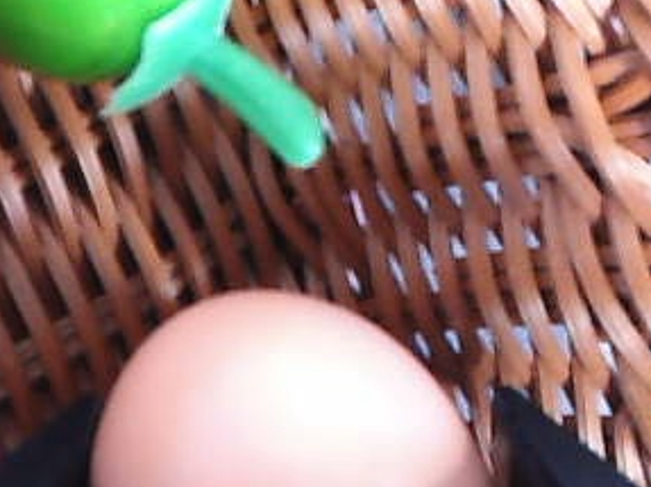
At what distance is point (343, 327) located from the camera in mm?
103

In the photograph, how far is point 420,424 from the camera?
3.86 inches

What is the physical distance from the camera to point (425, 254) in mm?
132

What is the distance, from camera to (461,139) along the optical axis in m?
0.119

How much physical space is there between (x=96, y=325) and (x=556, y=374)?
5.7 centimetres

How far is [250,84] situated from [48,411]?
0.053 m

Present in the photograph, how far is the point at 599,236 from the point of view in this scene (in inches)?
4.60

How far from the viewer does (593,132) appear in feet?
0.358

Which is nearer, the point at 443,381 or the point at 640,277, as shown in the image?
the point at 640,277

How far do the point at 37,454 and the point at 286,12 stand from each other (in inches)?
2.32

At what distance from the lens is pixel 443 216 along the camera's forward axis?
0.125 metres

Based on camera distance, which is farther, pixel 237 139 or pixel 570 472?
pixel 237 139

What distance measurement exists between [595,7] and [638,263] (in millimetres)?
29

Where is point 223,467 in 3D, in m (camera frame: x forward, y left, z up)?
(0.088, 0.009, -0.019)

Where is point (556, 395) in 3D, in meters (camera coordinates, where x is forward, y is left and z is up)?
(0.128, -0.028, -0.018)

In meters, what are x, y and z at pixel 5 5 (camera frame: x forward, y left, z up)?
(0.097, 0.030, 0.023)

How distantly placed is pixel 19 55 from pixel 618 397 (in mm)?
79

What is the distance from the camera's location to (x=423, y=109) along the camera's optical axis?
4.80 inches

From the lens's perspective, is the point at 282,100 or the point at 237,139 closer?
the point at 282,100

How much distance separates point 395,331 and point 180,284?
2.9 centimetres

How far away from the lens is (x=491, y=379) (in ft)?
0.434
